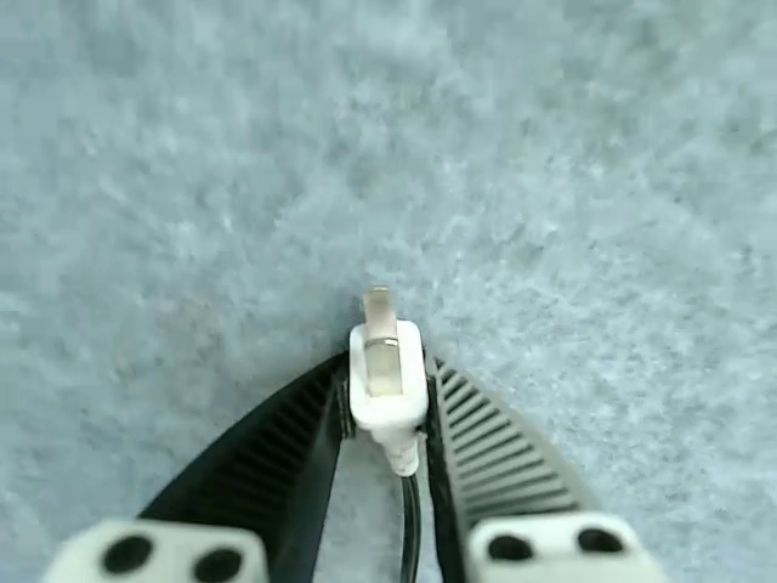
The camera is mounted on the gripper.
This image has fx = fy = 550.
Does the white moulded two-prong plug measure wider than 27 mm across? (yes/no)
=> no
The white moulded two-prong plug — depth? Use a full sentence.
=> The camera is separated from the white moulded two-prong plug by 105 mm.
